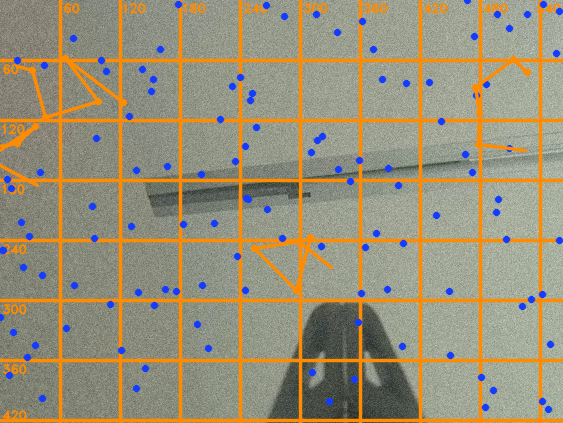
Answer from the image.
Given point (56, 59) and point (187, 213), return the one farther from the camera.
Point (187, 213)

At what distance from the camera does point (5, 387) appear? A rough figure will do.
24 cm

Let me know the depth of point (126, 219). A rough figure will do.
40 cm

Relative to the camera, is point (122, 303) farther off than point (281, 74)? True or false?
False

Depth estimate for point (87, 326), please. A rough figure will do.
31 cm

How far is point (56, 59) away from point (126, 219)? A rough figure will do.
12 cm

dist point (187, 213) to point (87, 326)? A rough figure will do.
42 cm

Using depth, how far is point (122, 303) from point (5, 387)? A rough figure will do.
13 cm

